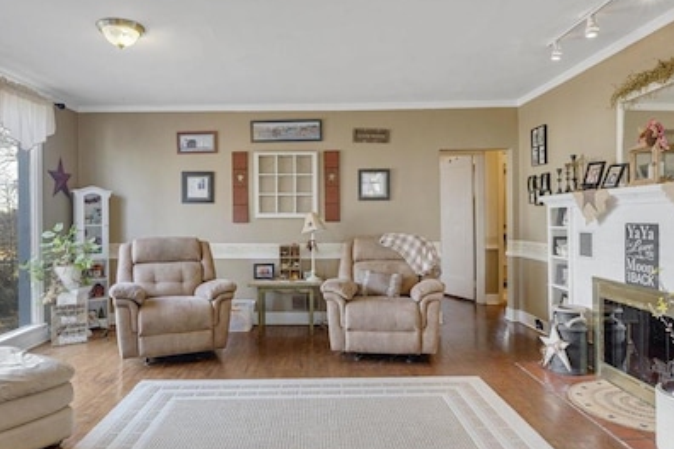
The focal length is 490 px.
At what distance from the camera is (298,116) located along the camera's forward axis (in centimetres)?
550

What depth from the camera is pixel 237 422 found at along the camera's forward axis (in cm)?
285

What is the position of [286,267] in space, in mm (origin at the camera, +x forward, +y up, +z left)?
(5331, -472, 555)

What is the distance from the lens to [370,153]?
5.56 metres

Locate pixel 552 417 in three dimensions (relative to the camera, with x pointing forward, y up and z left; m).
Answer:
(2.99, -1.15, -1.27)

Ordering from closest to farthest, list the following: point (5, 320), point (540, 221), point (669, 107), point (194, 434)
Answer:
point (194, 434) < point (669, 107) < point (5, 320) < point (540, 221)

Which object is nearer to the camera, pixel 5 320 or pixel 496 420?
pixel 496 420

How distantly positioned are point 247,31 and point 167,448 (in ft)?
8.66

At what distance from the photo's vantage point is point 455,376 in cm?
371

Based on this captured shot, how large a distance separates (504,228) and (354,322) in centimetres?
374

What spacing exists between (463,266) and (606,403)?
387 cm

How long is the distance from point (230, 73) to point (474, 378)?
3.20 metres

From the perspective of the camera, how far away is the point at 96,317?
501 cm

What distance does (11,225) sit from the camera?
4.36m

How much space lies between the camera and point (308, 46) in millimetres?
3681

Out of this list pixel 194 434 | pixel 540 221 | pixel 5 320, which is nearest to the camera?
pixel 194 434

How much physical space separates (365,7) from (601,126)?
7.39 feet

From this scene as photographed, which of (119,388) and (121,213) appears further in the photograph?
(121,213)

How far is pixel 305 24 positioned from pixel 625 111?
2.41 meters

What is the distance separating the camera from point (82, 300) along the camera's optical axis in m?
4.69

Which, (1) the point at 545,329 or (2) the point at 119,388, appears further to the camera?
(1) the point at 545,329

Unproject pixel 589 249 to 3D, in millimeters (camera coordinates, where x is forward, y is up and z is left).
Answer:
(3928, -192, -1953)

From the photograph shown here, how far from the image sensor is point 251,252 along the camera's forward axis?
553 centimetres
